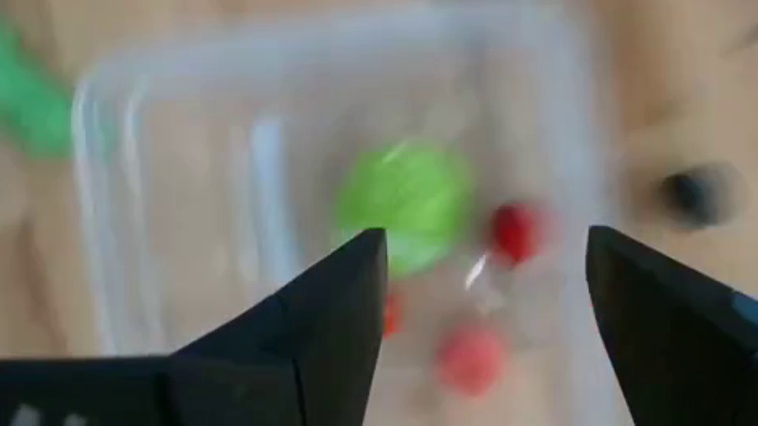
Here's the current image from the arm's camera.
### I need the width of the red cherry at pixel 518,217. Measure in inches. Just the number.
0.8

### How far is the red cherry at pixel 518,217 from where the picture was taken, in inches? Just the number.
8.8

